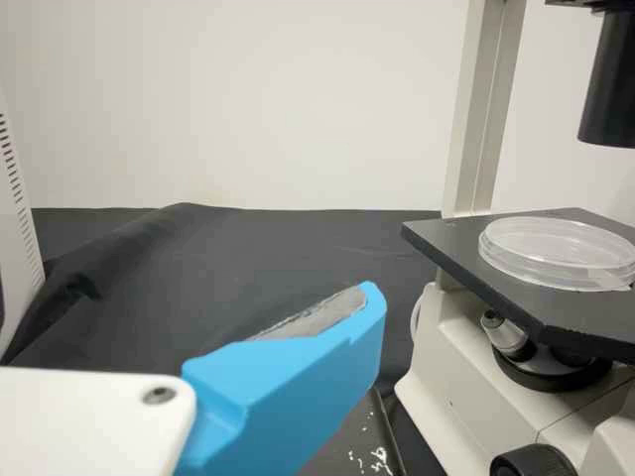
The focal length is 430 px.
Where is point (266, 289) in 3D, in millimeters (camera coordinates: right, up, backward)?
(-73, -74, -609)

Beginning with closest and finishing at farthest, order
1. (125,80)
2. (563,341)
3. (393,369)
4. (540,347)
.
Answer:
1. (563,341)
2. (540,347)
3. (393,369)
4. (125,80)

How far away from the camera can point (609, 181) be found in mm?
852

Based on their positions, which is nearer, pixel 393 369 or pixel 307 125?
pixel 393 369

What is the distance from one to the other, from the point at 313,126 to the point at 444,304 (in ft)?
1.956

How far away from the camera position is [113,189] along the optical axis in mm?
941

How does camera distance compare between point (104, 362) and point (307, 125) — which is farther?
point (307, 125)

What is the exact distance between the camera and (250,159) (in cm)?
90.6

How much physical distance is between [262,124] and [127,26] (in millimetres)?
301

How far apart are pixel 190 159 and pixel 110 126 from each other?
16.9cm

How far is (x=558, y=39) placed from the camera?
2.490 feet

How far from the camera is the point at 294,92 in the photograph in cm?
85.4

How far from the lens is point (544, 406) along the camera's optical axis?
0.274m

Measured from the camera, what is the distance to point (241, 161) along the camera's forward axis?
90.8cm

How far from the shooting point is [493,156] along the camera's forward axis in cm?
39.6

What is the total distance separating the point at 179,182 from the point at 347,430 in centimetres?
79.7

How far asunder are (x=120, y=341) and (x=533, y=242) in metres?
0.435

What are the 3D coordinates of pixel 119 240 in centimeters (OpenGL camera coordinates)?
(-30.6, -0.5, -67.0)

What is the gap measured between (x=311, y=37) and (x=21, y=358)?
686 mm

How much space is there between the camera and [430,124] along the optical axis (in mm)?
869

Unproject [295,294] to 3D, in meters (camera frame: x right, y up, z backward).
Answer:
(-0.032, -0.079, -0.593)

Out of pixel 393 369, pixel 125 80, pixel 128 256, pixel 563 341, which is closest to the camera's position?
pixel 563 341
